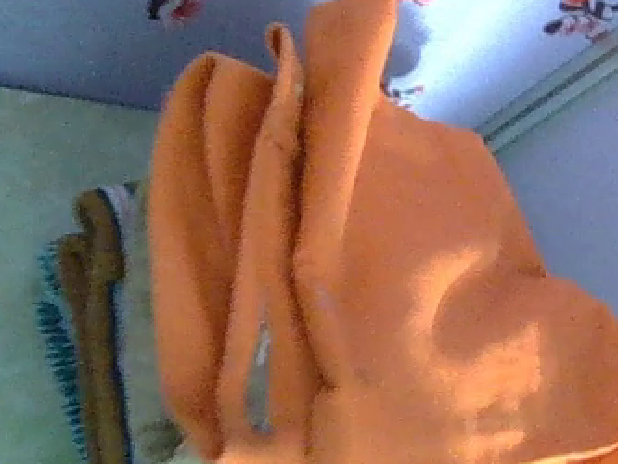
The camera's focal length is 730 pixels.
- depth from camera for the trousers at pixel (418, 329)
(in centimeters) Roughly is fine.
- Its depth is about 33 centimeters.
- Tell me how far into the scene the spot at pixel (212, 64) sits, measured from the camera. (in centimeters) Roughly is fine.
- Maybe 31 centimeters.
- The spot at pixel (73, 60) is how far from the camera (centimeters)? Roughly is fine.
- It's 50 centimeters away.
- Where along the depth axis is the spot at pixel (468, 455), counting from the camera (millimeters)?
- The depth is 330 millimeters.
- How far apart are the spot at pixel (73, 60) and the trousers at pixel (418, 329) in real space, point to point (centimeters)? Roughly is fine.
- It's about 31 centimeters.
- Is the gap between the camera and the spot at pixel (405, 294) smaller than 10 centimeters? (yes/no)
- no
